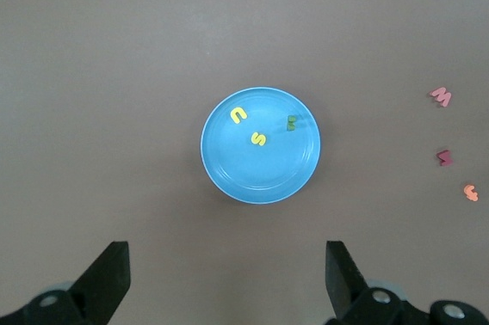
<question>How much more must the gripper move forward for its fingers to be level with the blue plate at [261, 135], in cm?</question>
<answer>about 40.2 cm</answer>
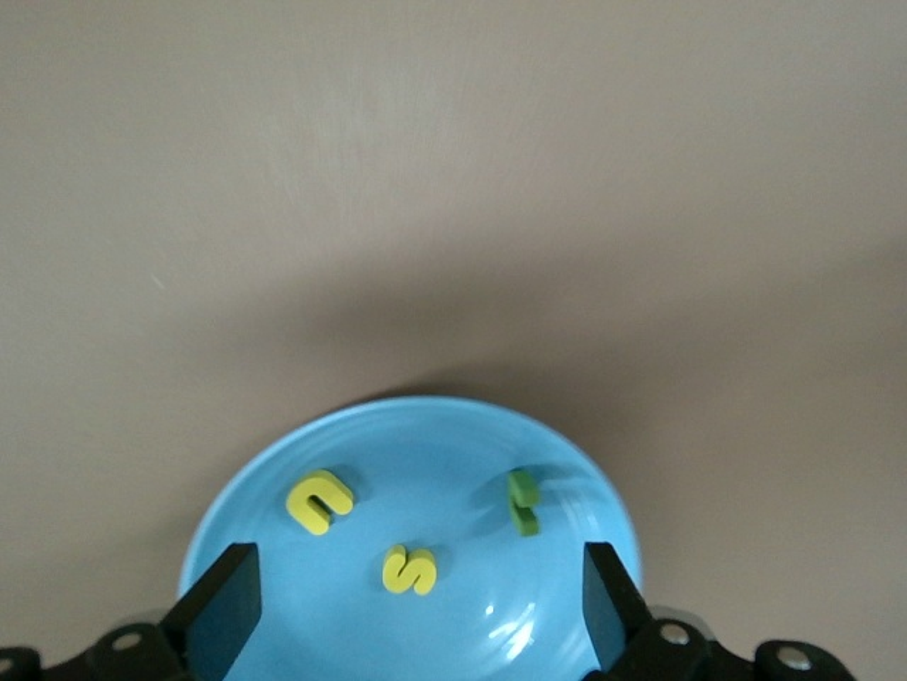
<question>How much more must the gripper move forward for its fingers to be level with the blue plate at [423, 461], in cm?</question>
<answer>about 7.8 cm</answer>
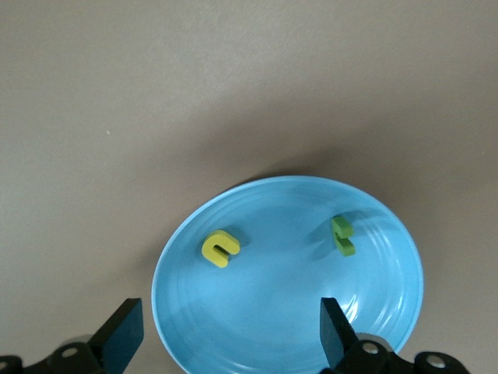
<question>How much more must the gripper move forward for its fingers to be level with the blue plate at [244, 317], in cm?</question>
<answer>about 7.5 cm</answer>
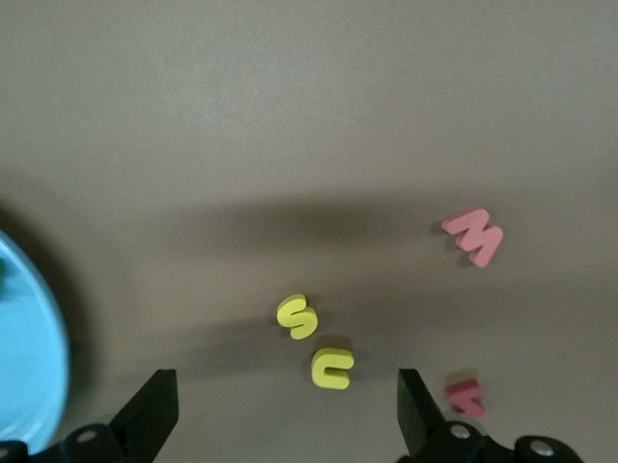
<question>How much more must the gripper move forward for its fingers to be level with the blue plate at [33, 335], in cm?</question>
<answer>about 4.0 cm</answer>
